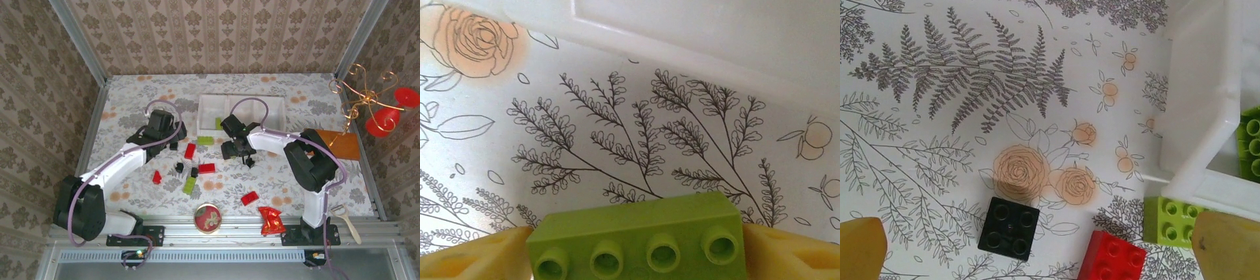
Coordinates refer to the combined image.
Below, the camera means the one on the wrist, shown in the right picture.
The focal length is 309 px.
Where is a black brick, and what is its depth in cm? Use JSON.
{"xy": [1009, 228], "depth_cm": 18.6}
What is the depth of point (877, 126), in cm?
20.9
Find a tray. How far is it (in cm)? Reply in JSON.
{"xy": [1204, 70], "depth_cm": 20.6}
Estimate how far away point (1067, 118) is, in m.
0.24
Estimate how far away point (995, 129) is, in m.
0.22
